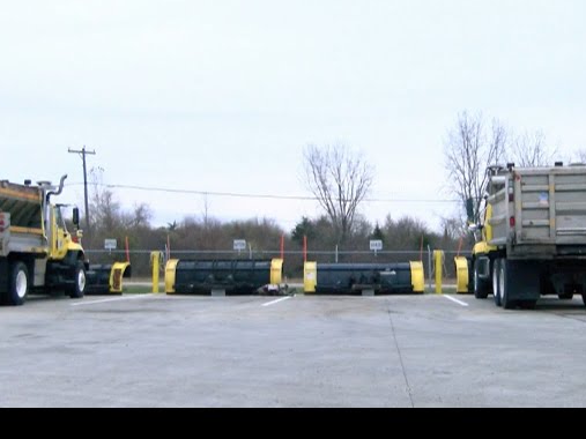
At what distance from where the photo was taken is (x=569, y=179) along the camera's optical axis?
18.3m

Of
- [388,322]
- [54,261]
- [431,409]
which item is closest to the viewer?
[431,409]

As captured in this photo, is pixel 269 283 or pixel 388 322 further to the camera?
pixel 269 283

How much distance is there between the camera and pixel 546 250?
18.2 m

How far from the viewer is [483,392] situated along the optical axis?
8658mm

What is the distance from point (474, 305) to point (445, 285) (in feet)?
45.5

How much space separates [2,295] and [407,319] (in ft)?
35.5

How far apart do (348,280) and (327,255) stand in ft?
52.8

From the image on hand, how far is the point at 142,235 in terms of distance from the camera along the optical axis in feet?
182

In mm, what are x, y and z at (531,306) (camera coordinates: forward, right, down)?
(20349, 5666, 2075)

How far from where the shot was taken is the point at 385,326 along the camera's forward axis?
51.8 ft

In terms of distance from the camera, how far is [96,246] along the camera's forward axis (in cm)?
5209

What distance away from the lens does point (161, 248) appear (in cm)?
4936

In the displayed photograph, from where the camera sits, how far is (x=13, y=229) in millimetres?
21960

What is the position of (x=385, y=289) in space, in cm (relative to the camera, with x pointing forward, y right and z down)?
(2809, 305, 230)

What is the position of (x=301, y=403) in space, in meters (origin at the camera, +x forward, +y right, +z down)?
(8.05, 0.08, 1.74)

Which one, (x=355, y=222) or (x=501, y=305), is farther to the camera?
(x=355, y=222)

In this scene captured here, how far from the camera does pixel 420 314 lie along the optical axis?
18.7 metres

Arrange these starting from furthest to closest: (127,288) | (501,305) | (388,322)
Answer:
(127,288) > (501,305) > (388,322)

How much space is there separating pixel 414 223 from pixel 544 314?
42.0 m

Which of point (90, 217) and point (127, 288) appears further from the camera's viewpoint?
point (90, 217)

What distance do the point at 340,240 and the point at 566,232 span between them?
3753 cm

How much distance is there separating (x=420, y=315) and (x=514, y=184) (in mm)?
3505
